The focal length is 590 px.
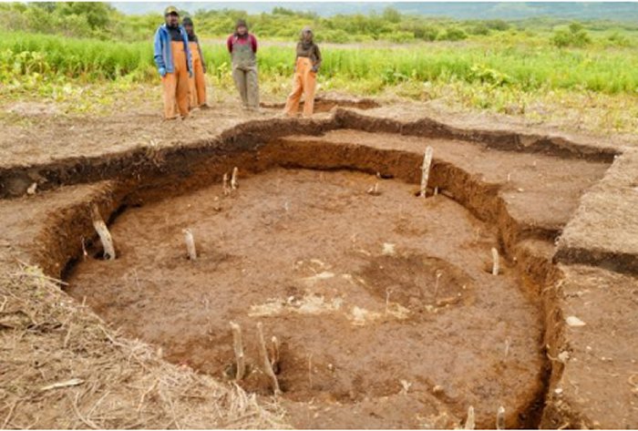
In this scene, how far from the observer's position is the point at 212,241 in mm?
6164

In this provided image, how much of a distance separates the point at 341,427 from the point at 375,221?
12.0 ft

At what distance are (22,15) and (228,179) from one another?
621 inches

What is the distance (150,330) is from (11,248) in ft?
4.41

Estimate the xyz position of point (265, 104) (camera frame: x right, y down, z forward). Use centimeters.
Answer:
(-102, -212, 1133)

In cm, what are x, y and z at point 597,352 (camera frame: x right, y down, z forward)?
(174, 85, 371)

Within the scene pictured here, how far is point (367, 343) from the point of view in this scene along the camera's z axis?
4520mm

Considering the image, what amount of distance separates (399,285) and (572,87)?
8831 millimetres

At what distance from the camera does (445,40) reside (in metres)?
29.2

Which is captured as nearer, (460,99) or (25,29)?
(460,99)

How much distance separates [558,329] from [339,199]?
3.75m

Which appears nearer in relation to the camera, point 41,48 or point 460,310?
point 460,310

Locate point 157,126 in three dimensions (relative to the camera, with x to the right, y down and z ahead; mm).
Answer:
(-2146, -1185, 7883)

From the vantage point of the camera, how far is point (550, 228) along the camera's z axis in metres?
5.58

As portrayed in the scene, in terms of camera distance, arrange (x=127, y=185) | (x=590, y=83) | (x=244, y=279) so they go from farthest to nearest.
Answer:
1. (x=590, y=83)
2. (x=127, y=185)
3. (x=244, y=279)

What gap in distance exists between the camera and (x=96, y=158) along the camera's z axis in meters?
6.50

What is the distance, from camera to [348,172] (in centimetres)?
839

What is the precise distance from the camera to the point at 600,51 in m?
23.3

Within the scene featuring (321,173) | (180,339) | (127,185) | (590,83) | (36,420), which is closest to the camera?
(36,420)

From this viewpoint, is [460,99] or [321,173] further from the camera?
[460,99]

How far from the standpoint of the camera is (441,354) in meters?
4.42

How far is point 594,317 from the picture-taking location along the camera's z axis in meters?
4.02

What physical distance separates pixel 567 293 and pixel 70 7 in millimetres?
21901
